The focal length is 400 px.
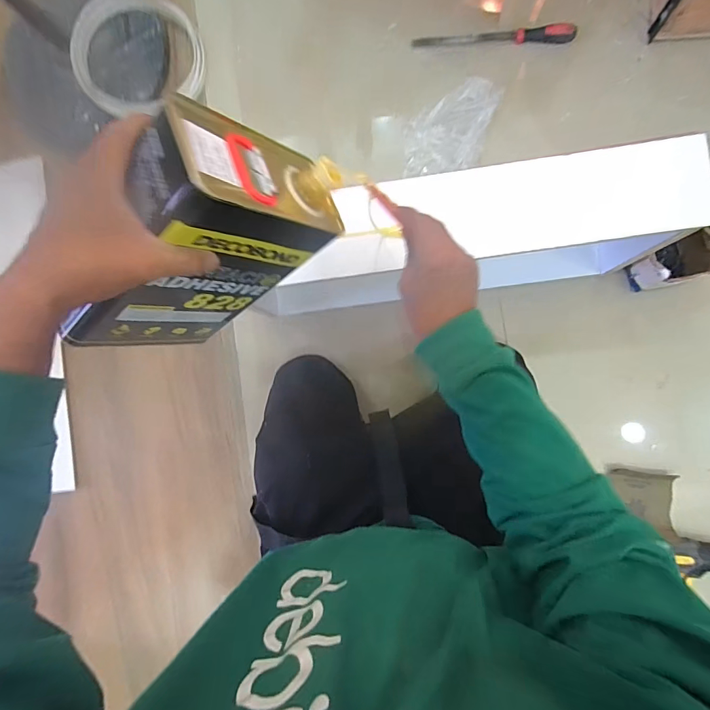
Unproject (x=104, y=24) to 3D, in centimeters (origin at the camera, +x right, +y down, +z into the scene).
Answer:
(-50.8, -66.9, 81.9)

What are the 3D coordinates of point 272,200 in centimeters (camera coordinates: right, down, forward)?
(-6.6, -12.4, 32.4)

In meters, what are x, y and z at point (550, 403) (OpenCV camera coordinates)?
(0.421, 0.104, 0.871)

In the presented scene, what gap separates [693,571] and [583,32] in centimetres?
98.3

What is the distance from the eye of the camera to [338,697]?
9.04 inches

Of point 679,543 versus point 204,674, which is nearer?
point 204,674

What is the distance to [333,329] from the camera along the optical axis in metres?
0.78

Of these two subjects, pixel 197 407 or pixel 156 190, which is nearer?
pixel 156 190

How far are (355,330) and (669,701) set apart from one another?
63.4 cm

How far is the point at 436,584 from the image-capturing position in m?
0.34

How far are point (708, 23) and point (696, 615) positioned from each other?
936 mm

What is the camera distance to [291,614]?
338mm

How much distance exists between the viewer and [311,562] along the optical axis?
39.8 cm

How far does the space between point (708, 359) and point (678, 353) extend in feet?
0.16

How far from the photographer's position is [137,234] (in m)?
0.28

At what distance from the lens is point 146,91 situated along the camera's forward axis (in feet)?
2.80

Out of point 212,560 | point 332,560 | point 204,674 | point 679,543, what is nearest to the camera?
point 204,674

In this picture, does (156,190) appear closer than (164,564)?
Yes

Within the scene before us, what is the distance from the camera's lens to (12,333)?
0.872 feet

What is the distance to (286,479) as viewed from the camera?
1.829ft

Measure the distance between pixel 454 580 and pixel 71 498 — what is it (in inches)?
34.69

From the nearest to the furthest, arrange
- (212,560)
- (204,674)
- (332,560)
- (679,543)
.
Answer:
(204,674) < (332,560) < (679,543) < (212,560)

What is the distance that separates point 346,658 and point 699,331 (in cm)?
78.3
